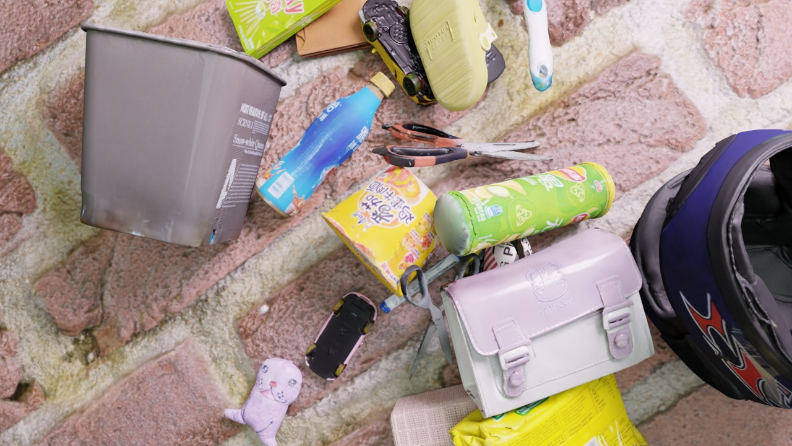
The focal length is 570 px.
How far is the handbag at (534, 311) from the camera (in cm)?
60.9
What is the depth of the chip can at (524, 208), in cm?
65.3
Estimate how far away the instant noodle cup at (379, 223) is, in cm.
68.6
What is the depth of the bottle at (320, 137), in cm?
72.7
